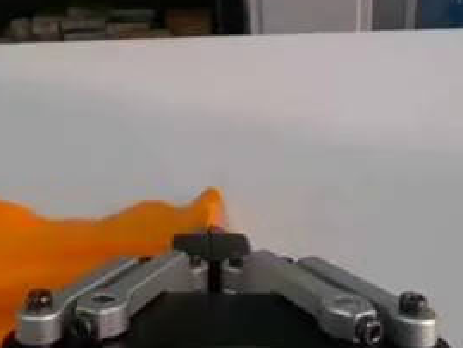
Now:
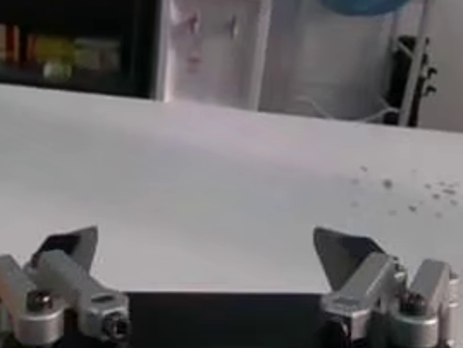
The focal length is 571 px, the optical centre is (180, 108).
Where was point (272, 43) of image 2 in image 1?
out of view
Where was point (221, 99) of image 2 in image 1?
out of view
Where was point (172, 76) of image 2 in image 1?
out of view
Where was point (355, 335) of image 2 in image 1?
on the gripper
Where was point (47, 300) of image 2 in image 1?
on the gripper
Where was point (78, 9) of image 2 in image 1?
out of view
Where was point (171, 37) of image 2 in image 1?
out of view
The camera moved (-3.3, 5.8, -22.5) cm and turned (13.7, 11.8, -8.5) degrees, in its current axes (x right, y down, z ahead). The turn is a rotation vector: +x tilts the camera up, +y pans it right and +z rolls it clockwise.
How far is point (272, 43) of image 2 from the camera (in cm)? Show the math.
Match in image 1: out of view, so can't triangulate
Estimated depth ~ 182.3 cm
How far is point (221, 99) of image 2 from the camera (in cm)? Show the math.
Match in image 1: out of view, so can't triangulate
Estimated depth ~ 164.4 cm
